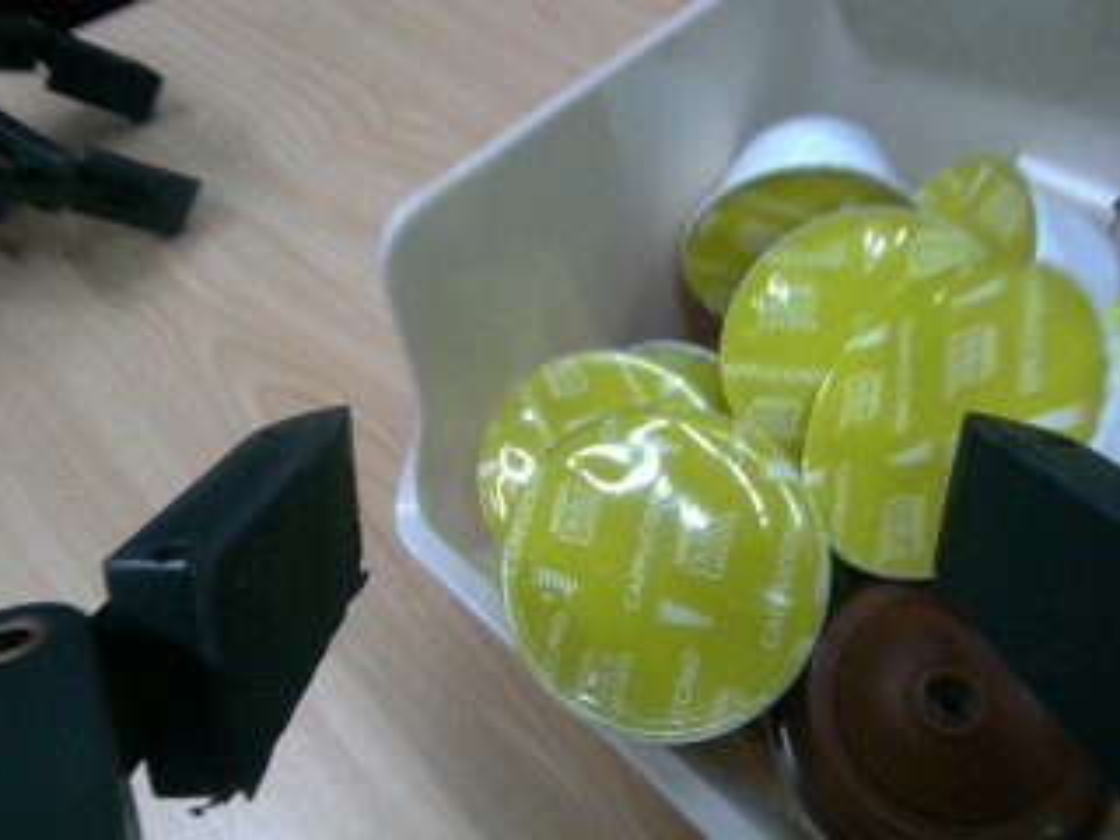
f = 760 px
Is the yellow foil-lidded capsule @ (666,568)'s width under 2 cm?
Nope
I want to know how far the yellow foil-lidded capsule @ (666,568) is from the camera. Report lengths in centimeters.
12.1 cm
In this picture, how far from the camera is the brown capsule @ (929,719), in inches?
4.0 in
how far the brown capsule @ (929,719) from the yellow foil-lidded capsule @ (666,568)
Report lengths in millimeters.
42 mm
